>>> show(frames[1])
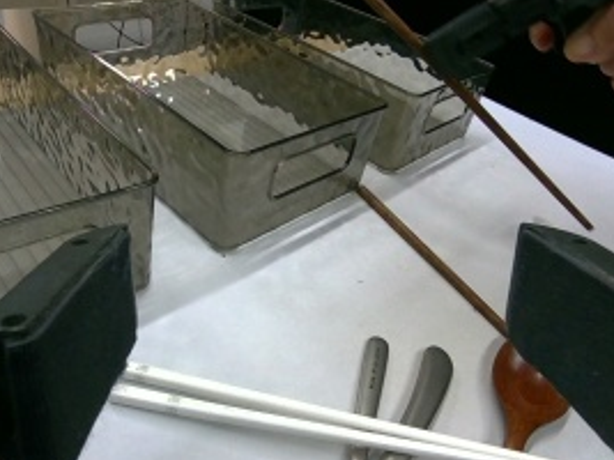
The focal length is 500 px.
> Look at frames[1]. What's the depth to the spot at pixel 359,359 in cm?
28.2cm or so.
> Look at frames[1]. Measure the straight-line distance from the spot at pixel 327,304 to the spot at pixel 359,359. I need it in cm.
Best guess: 4.1cm.
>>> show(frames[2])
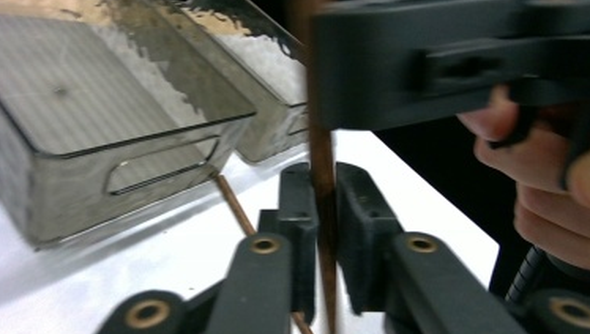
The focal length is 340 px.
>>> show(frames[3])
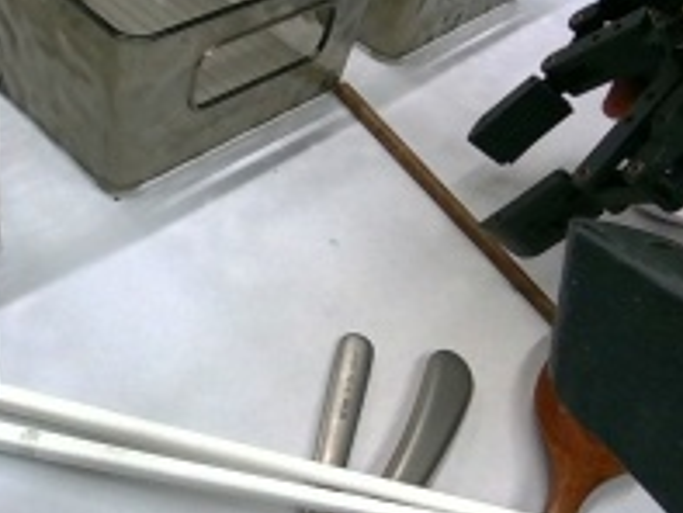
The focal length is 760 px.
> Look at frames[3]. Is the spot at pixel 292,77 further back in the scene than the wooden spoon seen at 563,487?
yes
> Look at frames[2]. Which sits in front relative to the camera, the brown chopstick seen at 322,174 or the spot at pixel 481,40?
The spot at pixel 481,40 is nearer.
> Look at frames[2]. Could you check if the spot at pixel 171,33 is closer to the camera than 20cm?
no
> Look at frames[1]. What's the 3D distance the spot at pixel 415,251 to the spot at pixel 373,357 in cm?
It comes to 11.1cm.
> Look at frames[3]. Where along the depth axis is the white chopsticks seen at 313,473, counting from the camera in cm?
Estimated at 23.4cm.
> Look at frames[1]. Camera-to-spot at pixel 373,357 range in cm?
Depth: 28.1cm.
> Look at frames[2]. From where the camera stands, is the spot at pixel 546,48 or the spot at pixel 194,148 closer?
The spot at pixel 546,48 is nearer the lens.
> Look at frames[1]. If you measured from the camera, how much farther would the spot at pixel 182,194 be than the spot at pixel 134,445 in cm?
Roughly 10.8cm farther from the camera.
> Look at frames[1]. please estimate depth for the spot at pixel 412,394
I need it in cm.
26.9cm or so.
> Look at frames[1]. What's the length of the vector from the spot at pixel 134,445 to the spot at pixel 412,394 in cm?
Around 14.2cm, point to point.
